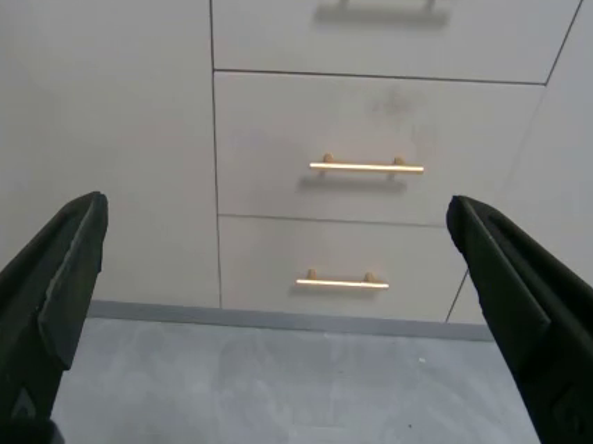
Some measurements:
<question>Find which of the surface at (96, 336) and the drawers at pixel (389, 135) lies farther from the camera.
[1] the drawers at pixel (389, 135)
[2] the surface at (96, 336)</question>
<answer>2</answer>
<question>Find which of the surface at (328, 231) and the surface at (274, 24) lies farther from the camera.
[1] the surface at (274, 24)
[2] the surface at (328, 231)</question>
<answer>2</answer>
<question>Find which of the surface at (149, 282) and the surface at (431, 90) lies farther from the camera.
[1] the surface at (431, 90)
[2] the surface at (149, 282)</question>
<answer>2</answer>
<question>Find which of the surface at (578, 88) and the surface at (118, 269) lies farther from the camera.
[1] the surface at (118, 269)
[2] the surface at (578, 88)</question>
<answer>1</answer>
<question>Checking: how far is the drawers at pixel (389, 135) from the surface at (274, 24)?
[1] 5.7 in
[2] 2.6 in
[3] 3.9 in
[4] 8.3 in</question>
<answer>4</answer>
